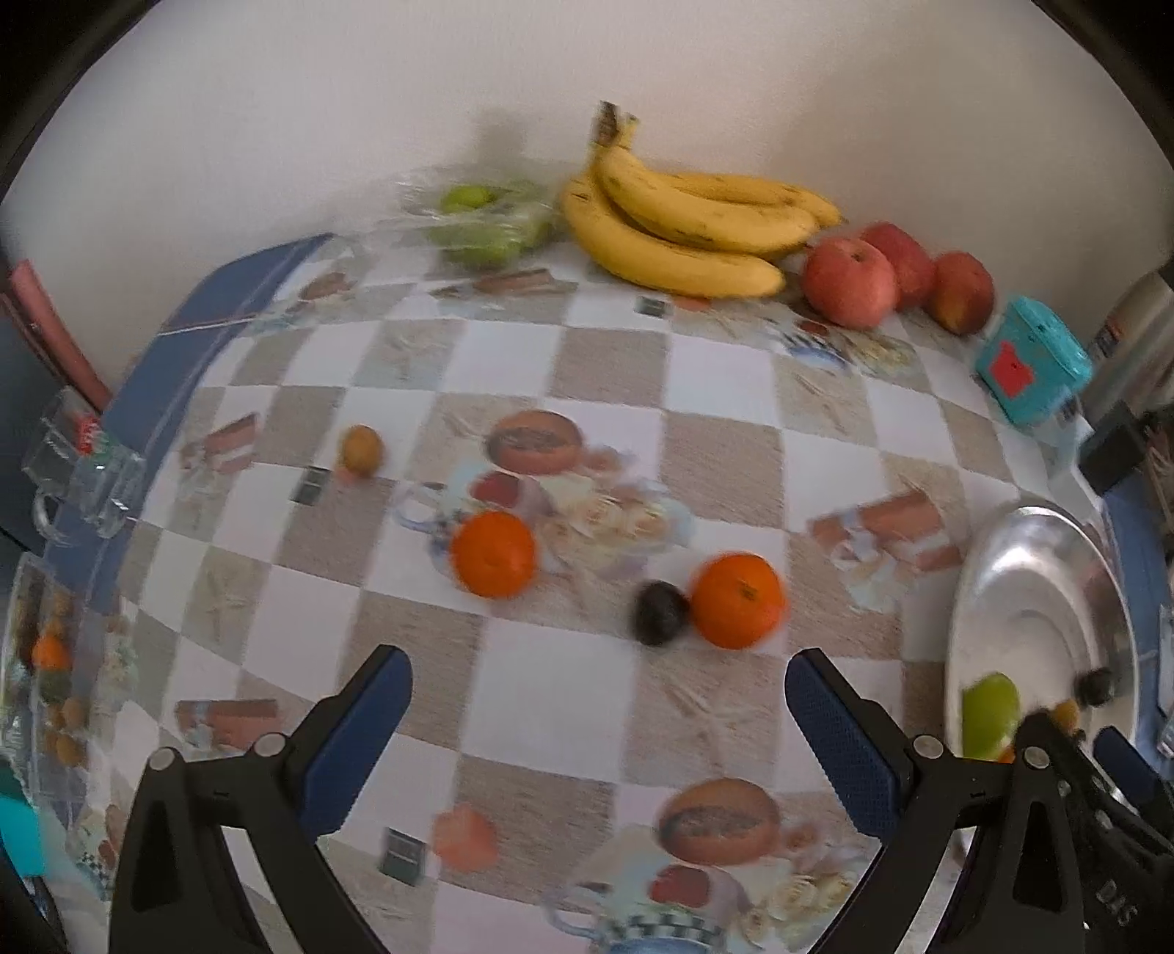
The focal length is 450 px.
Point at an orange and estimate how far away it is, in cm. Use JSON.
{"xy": [491, 551], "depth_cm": 17.5}
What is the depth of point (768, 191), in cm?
25.8
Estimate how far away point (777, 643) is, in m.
0.183
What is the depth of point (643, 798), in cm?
15.6
